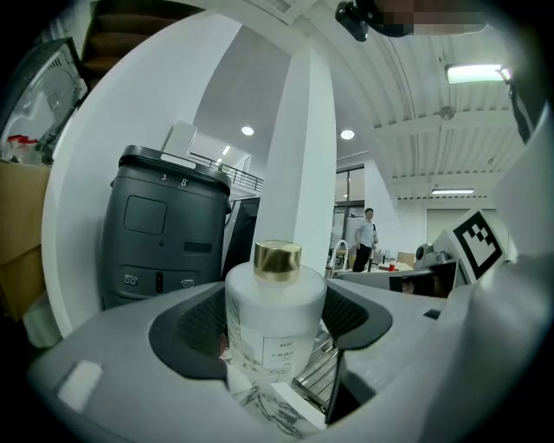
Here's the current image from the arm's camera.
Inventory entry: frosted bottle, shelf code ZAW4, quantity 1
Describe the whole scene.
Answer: A gripper with dark jaws is around a whitish bottle with a gold top in a bright indoor space with white walls and ceiling lights. A large dark grey case or machine stands on the left, and a person in a light shirt and dark trousers stands in the background. A black and white square marker is visible on the right.
Could you figure out which of pixel (313, 244) and the frosted white bottle at (275, 312) is farther away?
Answer: Pixel (313, 244) lies farther out.
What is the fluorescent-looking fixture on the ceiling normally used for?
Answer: Lighting the room
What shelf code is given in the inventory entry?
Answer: ZAW4
Looking at this photo, what's the depth of the gold cap at (278, 259) (cm)?
Answer: 6.8 centimetres or so.
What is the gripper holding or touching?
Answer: A frosted white bottle
